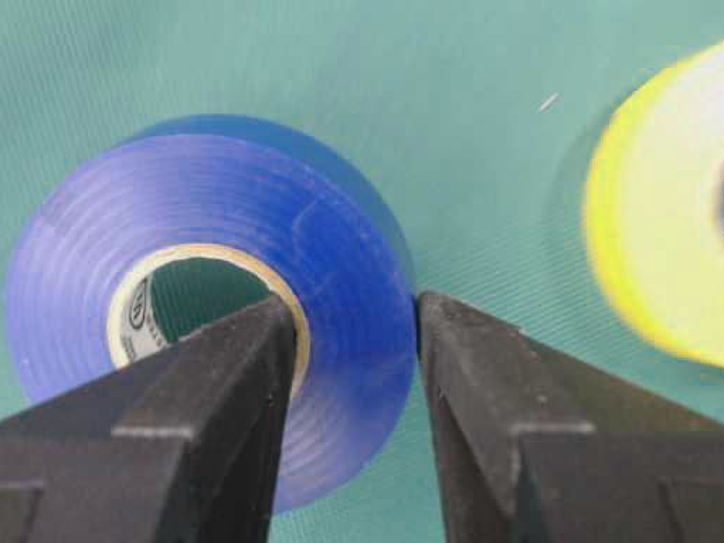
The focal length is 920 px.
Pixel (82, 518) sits 7.8cm from the camera.
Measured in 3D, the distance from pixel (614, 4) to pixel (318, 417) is 12.6cm.
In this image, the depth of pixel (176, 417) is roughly 9.3cm.
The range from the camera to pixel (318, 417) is 15.5cm.
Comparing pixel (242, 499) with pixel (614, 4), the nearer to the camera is pixel (242, 499).
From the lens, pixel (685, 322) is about 20.4cm away.
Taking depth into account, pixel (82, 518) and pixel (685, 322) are 15.8cm apart.
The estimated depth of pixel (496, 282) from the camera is 21.6cm.
